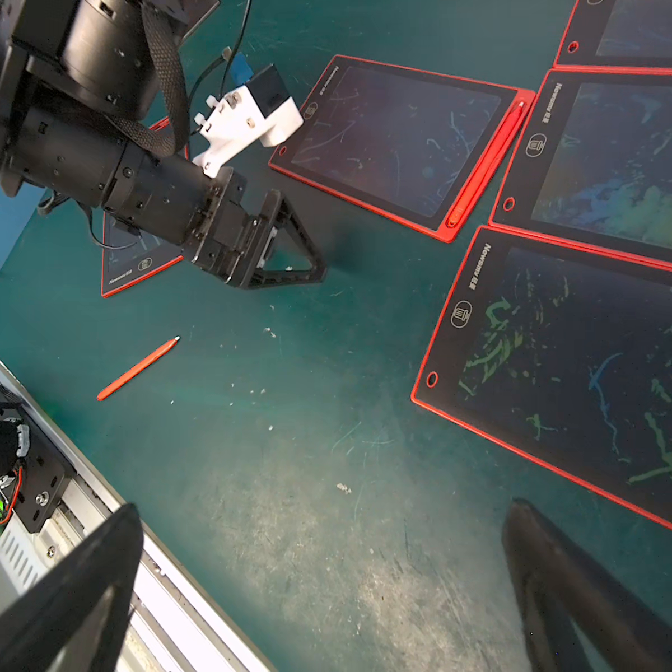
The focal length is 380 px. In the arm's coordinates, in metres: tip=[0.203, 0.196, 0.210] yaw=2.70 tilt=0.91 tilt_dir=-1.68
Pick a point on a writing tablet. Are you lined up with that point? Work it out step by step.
Writing tablet: at (666, 383)
Where the gripper would land if lowered straight down: (432, 500)
Offset right in the picture ~ 0.149 m
Offset up in the picture ~ 0.065 m
Picture right, in the arm's axes = (cos(yaw), sin(yaw)) = (cos(2.70), sin(2.70)) = (-0.904, 0.427)
Picture up, in the arm's axes = (-sin(yaw), cos(yaw)) = (-0.427, -0.904)
Move = offset right * picture right + offset up * picture up = 0.149 * (-0.904, 0.427) + 0.065 * (-0.427, -0.904) = (-0.162, 0.005) m
Target = tip + move = (0.203, 0.196) + (-0.162, 0.005) = (0.041, 0.201) m
Length of the move = sqrt((-0.162)**2 + 0.005**2) = 0.162 m
Lined up (within 0.02 m)? 0.162 >= 0.02, so no
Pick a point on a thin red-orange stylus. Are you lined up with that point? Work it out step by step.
Thin red-orange stylus: at (162, 351)
Where the gripper would land if lowered straight down: (432, 500)
Offset right in the picture ~ -0.266 m
Offset up in the picture ~ 0.131 m
Picture right, in the arm's axes = (cos(yaw), sin(yaw)) = (cos(2.70), sin(2.70)) = (-0.904, 0.427)
Picture up, in the arm's axes = (-sin(yaw), cos(yaw)) = (-0.427, -0.904)
Move = offset right * picture right + offset up * picture up = -0.266 * (-0.904, 0.427) + 0.131 * (-0.427, -0.904) = (0.185, -0.232) m
Target = tip + move = (0.203, 0.196) + (0.185, -0.232) = (0.388, -0.036) m
Length of the move = sqrt(0.185**2 + (-0.232)**2) = 0.297 m
Lined up (within 0.02 m)? 0.297 >= 0.02, so no
